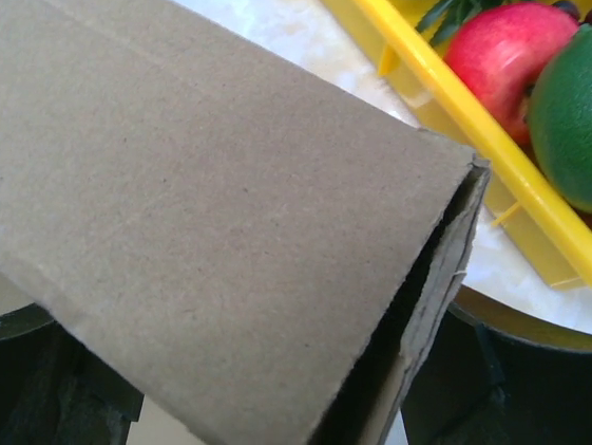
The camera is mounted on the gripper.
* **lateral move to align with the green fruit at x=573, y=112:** right 0.125 metres
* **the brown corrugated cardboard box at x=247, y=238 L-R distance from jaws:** left 0.002 metres
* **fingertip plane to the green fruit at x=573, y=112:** 0.054 metres
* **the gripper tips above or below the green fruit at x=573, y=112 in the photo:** below
